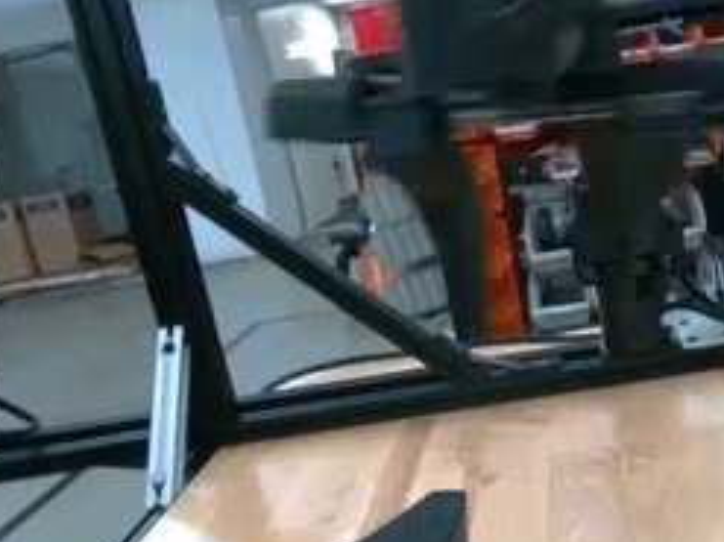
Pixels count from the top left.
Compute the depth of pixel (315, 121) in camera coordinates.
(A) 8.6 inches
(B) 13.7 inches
B
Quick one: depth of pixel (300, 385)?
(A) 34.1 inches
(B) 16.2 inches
A
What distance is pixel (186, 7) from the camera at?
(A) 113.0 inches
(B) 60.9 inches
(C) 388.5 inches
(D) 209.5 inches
D
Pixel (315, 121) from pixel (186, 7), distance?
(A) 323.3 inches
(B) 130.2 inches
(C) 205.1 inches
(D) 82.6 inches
C
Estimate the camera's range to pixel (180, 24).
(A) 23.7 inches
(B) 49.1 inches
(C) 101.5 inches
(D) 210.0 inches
D
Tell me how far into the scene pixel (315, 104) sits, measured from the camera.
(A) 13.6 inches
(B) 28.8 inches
A
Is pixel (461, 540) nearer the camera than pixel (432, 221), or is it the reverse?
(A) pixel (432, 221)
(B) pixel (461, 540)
B
